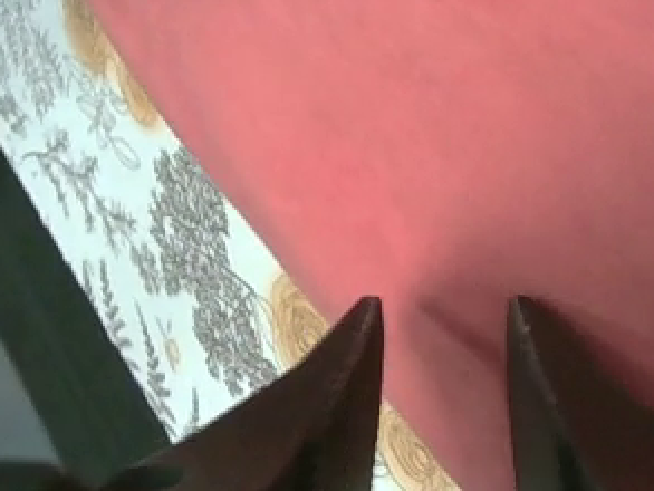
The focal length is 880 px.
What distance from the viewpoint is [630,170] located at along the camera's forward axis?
130 mm

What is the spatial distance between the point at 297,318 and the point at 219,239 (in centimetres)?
4.1

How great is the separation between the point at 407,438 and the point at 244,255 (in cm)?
7.4

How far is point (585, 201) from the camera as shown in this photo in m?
0.138

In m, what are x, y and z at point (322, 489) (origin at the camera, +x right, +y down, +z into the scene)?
(0.000, 0.022, 0.083)

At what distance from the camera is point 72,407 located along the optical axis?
41.5cm

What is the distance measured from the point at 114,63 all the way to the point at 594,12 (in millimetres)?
198

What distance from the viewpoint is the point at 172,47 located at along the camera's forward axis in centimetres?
24.1

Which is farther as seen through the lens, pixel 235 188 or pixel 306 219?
pixel 235 188

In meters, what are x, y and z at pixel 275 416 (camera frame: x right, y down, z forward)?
(-0.005, 0.018, 0.095)

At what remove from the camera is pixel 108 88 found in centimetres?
30.2

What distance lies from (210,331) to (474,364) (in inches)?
5.07

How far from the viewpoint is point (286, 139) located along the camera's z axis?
205mm

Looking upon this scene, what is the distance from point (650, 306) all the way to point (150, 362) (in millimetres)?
226

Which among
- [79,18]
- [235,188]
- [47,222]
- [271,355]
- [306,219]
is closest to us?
[306,219]

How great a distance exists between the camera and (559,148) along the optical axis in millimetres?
140

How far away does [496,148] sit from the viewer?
151 mm

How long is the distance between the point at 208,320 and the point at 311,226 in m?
0.087

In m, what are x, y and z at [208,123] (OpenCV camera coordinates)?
(-0.030, -0.032, 0.234)

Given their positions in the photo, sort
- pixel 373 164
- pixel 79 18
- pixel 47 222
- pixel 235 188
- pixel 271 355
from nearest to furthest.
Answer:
pixel 373 164 < pixel 235 188 < pixel 271 355 < pixel 79 18 < pixel 47 222

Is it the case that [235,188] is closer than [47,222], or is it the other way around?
[235,188]

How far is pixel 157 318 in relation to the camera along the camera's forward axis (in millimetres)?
313

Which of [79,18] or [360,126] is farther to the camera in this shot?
[79,18]
